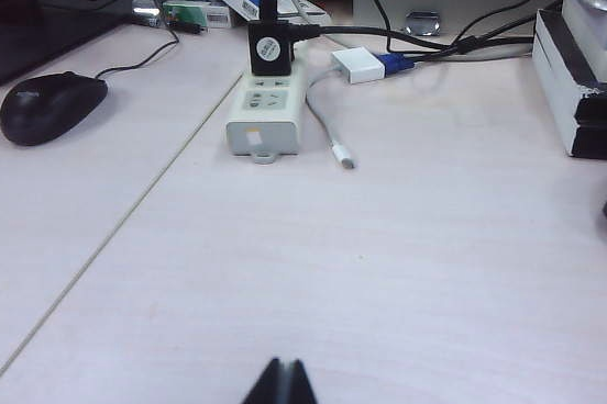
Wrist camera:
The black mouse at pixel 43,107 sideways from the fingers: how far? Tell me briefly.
Maybe 13.8 cm to the left.
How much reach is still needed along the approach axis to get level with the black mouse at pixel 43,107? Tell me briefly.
16.9 cm along the approach axis.
